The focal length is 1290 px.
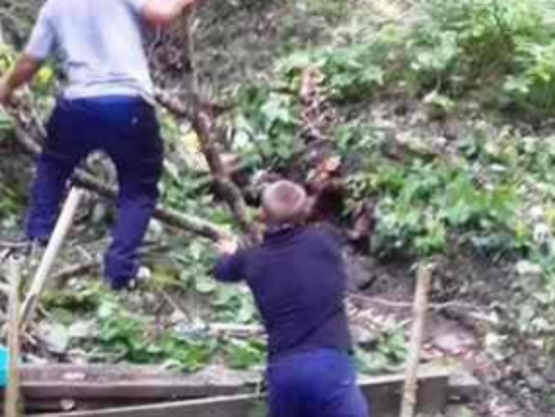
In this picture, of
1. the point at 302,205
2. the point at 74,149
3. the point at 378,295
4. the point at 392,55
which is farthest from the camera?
the point at 392,55

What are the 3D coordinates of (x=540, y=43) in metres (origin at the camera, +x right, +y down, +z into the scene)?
(1.77, -1.12, 9.19)

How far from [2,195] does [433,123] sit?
3048 millimetres

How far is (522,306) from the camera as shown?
7.41 m

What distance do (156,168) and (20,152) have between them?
4.41 feet

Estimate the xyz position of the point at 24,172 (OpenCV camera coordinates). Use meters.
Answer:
(-1.45, -0.21, 7.34)

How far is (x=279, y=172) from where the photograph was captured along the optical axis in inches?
331

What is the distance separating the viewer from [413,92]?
8.97m

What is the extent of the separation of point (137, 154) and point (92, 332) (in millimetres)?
890

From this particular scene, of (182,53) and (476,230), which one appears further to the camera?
(182,53)

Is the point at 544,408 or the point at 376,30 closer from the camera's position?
the point at 544,408

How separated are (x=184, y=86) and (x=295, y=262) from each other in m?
4.04

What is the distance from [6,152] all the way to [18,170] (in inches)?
4.8

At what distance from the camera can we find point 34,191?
6403 mm

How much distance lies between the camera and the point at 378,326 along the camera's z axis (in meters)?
7.11

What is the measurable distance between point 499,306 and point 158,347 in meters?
2.18

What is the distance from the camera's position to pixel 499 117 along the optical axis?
350 inches

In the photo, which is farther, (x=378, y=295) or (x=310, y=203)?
(x=378, y=295)

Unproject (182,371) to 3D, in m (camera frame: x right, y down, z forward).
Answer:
(-0.44, 0.76, 6.02)

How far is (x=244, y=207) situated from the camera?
7768mm

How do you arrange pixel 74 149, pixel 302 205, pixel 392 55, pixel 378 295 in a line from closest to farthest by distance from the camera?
pixel 302 205 < pixel 74 149 < pixel 378 295 < pixel 392 55

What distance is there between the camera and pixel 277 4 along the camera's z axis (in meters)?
9.94

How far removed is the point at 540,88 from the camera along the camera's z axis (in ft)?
29.2
